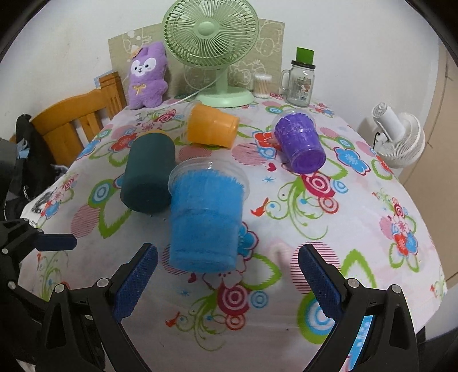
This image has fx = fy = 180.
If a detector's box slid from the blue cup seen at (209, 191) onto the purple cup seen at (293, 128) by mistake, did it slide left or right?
Right
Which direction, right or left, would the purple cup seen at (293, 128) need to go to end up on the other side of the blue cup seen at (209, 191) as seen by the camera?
Left
